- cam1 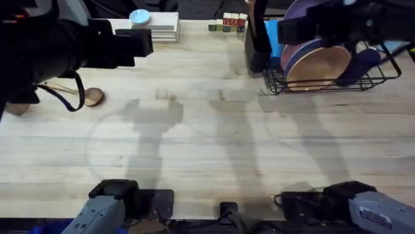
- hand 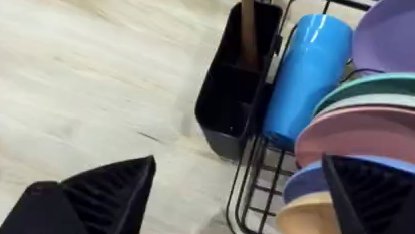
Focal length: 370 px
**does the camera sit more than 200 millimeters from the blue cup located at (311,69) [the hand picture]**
yes

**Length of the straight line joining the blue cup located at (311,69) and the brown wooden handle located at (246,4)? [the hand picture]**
101 millimeters

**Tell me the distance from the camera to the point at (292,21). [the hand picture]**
533 millimeters

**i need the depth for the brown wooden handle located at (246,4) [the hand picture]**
379 millimeters

